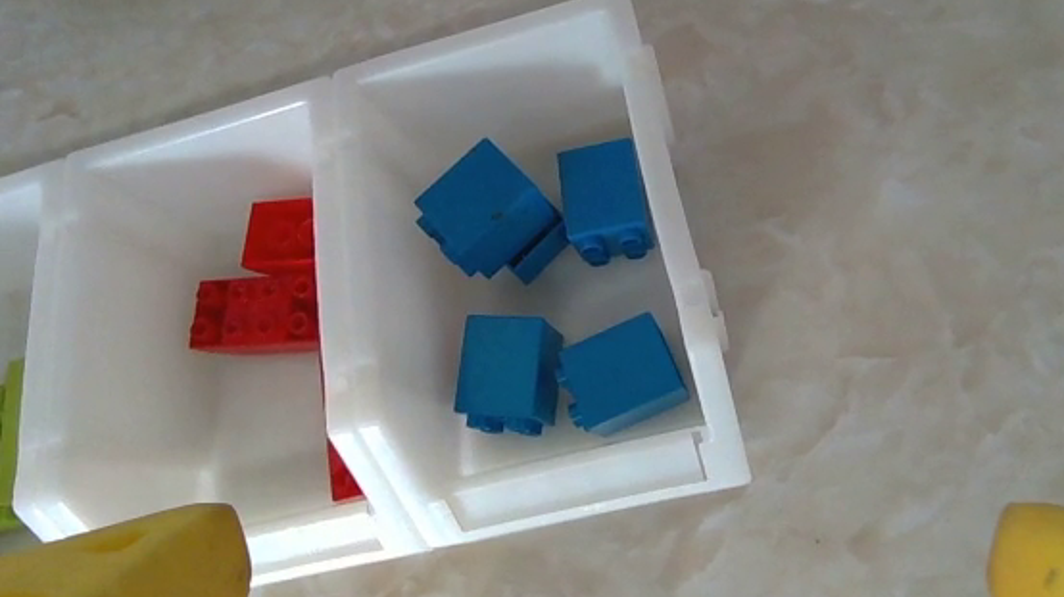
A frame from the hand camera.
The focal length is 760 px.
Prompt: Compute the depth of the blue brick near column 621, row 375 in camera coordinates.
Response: Roughly 11in from the viewpoint.

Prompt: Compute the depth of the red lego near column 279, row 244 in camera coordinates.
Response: Roughly 13in from the viewpoint.

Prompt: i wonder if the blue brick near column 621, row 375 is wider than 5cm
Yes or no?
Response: no

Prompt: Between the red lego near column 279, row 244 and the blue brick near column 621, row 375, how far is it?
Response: Estimated: 7in.

